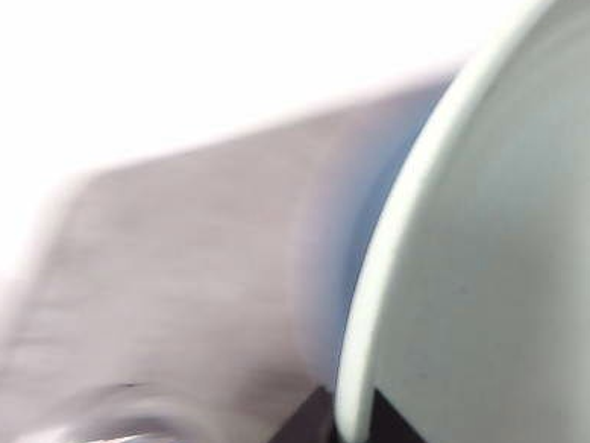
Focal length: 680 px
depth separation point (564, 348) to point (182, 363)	49.5cm
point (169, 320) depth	70.4cm
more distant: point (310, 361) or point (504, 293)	point (310, 361)
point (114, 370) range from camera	72.4cm
